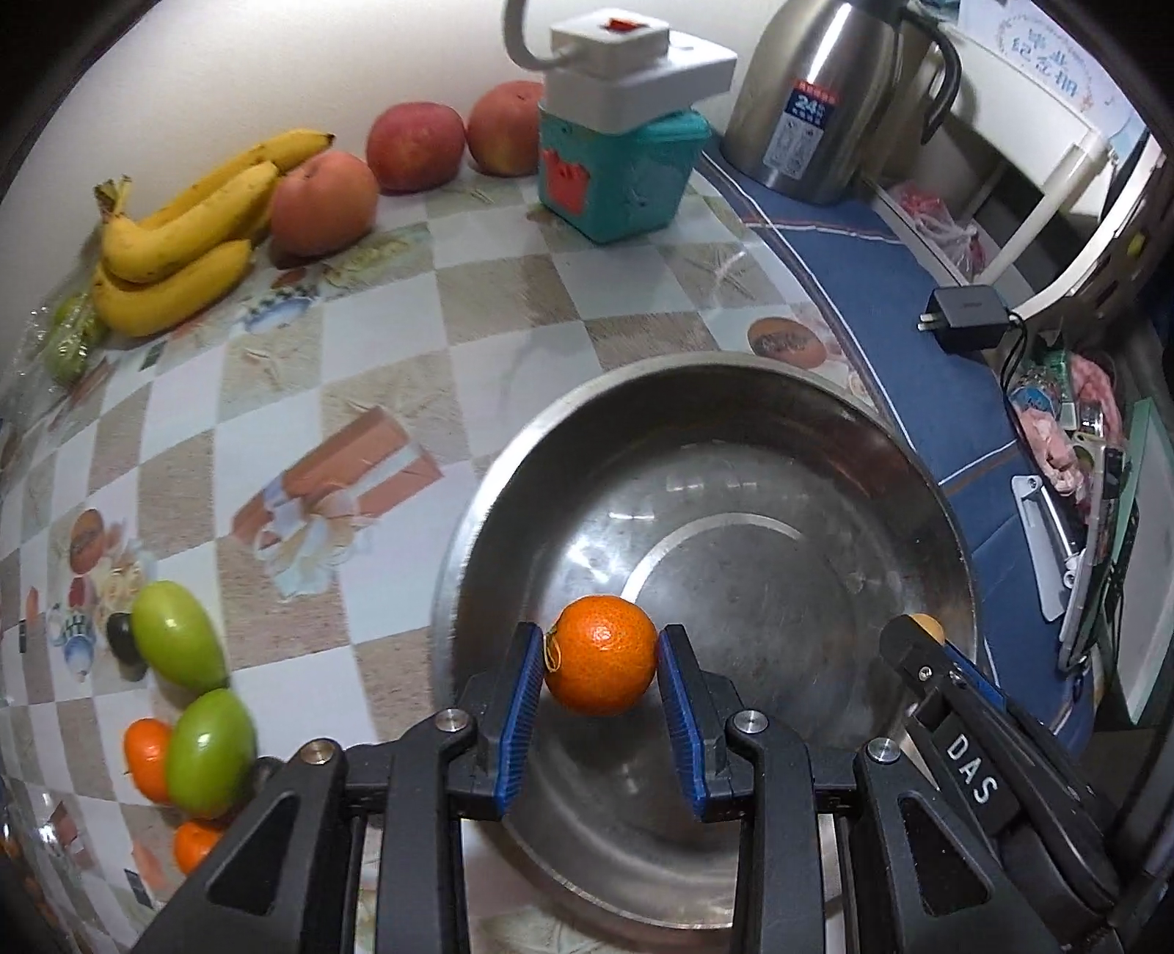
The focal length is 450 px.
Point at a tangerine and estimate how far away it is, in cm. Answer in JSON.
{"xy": [601, 643], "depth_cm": 11.9}
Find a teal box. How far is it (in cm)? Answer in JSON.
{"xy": [617, 187], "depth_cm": 19.7}
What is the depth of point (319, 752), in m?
0.06
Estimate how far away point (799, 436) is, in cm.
19.3
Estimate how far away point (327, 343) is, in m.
0.19
